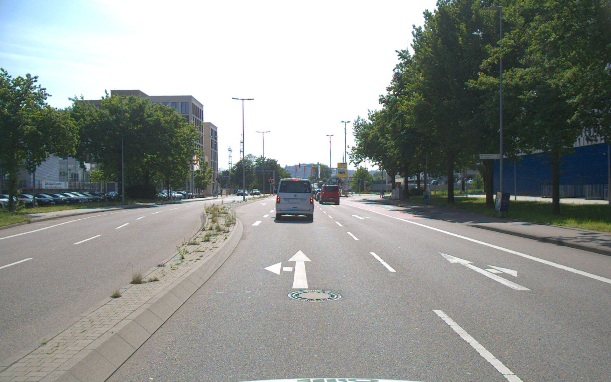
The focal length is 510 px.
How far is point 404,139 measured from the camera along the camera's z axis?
46.2 meters

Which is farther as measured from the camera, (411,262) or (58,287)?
(411,262)

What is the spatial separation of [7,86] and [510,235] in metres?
33.3

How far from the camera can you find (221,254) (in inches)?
424

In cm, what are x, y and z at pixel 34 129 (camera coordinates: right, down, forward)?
(-1749, -356, 3258)

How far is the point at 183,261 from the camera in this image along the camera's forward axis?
369 inches

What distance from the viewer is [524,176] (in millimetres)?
64183

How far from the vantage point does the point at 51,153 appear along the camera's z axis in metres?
33.7

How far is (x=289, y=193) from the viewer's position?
24003 mm

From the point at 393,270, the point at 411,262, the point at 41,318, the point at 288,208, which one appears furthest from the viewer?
the point at 288,208

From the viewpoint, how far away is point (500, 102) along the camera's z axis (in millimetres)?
27630

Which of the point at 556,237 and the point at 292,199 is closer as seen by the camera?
the point at 556,237

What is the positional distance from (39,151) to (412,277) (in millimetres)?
31408

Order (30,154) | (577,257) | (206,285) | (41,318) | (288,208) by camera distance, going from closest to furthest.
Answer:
(41,318), (206,285), (577,257), (288,208), (30,154)

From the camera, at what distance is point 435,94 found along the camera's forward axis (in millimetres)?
36328

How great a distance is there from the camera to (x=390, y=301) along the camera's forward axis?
7.16m

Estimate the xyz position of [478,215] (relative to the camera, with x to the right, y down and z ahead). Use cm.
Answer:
(905, 144, 2771)

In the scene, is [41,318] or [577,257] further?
[577,257]

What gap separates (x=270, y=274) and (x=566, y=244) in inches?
376

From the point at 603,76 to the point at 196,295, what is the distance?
19.1 metres

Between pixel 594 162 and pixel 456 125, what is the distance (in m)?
21.6

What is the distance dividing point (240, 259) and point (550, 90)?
21.9 metres

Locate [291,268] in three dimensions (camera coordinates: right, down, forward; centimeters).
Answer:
(-37, 146, 982)
